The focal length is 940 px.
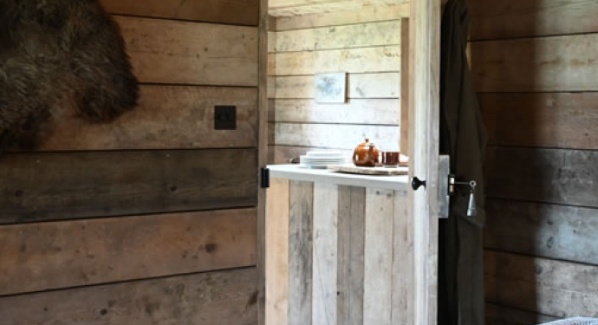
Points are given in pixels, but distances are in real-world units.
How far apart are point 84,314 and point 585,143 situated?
172 cm

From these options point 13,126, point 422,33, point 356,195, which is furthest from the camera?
point 356,195

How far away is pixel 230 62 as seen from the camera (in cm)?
309

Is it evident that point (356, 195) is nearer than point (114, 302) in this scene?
No

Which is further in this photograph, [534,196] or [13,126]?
[534,196]

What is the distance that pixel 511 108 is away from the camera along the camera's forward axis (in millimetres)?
3503

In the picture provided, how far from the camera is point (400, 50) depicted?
5.25m

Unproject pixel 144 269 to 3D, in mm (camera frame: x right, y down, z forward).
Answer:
(-451, 315, 2963)

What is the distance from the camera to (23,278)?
2774mm

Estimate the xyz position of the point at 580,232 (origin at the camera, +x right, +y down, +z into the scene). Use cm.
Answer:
(99, 25, 326)

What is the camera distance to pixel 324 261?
14.0ft

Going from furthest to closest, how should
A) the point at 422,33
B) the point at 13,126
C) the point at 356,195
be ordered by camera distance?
the point at 356,195, the point at 422,33, the point at 13,126

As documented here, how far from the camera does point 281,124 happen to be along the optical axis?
6.38 metres

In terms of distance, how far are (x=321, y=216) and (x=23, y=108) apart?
181cm

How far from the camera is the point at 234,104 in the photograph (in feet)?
10.2

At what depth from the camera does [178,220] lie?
3013 mm

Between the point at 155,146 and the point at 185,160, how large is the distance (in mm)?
109

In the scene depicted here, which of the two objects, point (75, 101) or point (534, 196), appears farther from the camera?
point (534, 196)

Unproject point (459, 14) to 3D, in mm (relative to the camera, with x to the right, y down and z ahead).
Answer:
(597, -554, 3462)

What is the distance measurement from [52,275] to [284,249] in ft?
6.06

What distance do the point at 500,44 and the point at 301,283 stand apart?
1.55 meters

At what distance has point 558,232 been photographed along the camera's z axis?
11.0ft

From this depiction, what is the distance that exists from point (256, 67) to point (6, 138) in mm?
816
